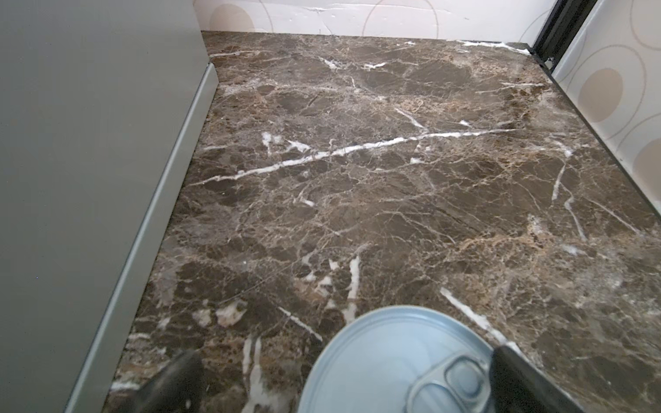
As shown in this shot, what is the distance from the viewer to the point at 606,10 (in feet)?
1.055

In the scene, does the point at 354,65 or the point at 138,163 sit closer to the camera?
the point at 138,163

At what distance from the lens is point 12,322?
114mm

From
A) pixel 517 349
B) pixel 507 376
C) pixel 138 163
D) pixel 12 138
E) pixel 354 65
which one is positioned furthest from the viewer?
pixel 354 65

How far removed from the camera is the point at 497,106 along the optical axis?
0.920 feet

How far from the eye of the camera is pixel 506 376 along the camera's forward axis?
0.084 meters

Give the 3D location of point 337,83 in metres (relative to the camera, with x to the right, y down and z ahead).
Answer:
(0.008, -0.119, 0.298)

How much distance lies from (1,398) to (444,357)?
15.7cm

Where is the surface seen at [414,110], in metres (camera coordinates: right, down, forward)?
(0.081, -0.086, 0.274)

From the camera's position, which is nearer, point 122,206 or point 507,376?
point 507,376

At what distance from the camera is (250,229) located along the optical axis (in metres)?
0.200

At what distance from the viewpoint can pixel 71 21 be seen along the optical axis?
133 millimetres

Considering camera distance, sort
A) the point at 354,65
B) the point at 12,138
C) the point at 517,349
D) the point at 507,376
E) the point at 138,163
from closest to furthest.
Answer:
the point at 507,376 < the point at 12,138 < the point at 517,349 < the point at 138,163 < the point at 354,65

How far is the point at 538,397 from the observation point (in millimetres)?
69

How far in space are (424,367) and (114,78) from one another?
0.195 meters

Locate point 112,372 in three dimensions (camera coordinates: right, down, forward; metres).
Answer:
(-0.108, 0.077, 0.154)

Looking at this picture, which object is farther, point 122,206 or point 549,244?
point 549,244

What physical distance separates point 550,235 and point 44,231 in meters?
0.280

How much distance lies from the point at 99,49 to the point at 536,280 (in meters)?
0.272

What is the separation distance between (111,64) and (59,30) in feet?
0.098

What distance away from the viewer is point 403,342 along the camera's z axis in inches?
4.16

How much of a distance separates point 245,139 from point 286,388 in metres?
0.176

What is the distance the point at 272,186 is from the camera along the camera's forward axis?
0.220 meters
